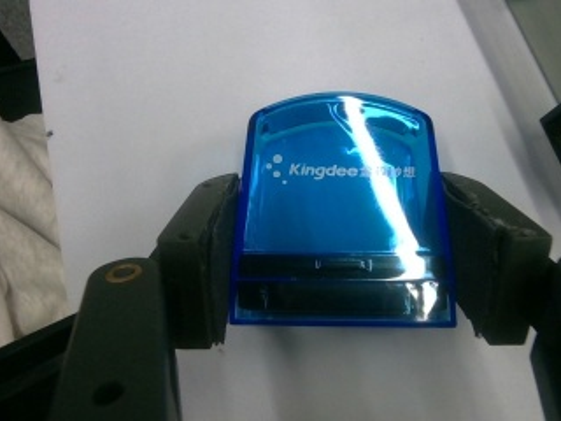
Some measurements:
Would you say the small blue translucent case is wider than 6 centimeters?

No

